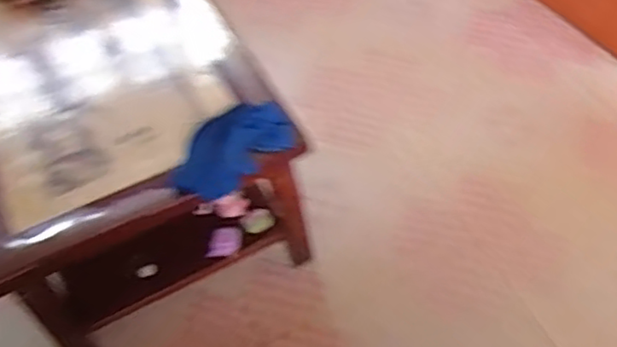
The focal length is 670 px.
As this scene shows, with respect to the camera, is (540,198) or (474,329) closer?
(474,329)

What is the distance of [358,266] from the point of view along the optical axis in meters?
1.55

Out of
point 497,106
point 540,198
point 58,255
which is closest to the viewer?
point 58,255

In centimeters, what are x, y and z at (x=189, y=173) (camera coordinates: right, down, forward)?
(-21.1, -0.1, 120.3)

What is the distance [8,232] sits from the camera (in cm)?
113.2

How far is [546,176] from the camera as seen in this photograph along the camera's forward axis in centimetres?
172.4

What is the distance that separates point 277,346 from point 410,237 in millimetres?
402

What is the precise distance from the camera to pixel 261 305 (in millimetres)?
1544

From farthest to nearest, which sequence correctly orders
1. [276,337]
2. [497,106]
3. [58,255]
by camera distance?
1. [497,106]
2. [276,337]
3. [58,255]

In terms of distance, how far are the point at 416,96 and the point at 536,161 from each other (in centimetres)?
38.8

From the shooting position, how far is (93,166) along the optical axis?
4.046ft

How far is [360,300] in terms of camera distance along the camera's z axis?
1.52m

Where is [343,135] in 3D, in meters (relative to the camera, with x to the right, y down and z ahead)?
(0.095, -0.101, 1.780)

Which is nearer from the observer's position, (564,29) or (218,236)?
(218,236)

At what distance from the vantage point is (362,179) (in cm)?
168.7

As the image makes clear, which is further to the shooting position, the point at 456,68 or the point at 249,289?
the point at 456,68

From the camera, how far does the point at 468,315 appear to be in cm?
148.9

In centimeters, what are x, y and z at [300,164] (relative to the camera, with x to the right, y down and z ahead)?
(-1.7, -2.2, 164.9)

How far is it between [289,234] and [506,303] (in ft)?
1.70

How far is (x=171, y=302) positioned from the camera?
1.55 meters

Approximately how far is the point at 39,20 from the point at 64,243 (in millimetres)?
590

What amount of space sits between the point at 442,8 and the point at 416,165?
632 mm

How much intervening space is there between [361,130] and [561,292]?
0.66 m
